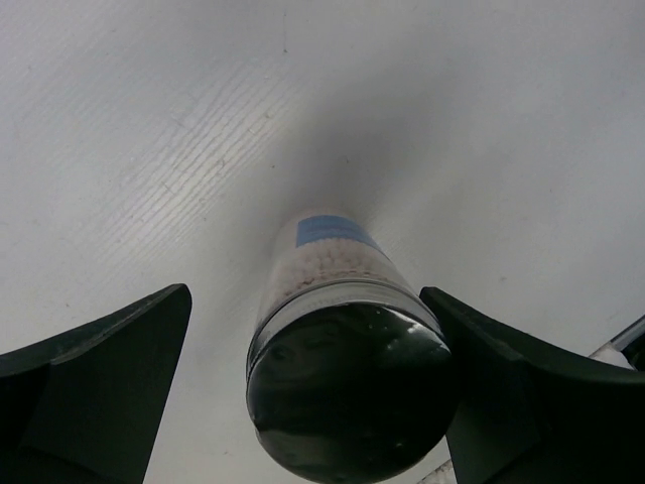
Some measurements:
<question>So how far away from us is the spot at [233, 142] in this picture? I need it in centimeters. Digits only.</question>
<answer>22.1</answer>
<question>The spot at [315, 409] and the spot at [75, 115]: which is further from the camera?</question>
<answer>spot at [75, 115]</answer>
<question>Let me know the depth of the spot at [245, 238]. I need it in centimeters. Digits only.</question>
<answer>23.6</answer>
<question>Depth reading at the spot at [234, 34]? I need it in centimeters. Digits only.</question>
<answer>20.6</answer>
<question>Not the pixel distance, the real one: how far is the spot at [233, 142] from the spot at [472, 174]? I need it in centimeters. Digits only.</question>
<answer>14.2</answer>
<question>Estimate how far the spot at [315, 409] lies from the spot at [234, 34] in the physical scene. I need it in centimeters. Digits only.</question>
<answer>19.2</answer>
<question>Please determine how far apart the spot at [75, 115] and the spot at [538, 87] are. I need it in centimeters. Digits only.</question>
<answer>26.1</answer>
<question>depth of the spot at [472, 174]
I need it in centimeters. Digits only.</question>
<answer>23.7</answer>
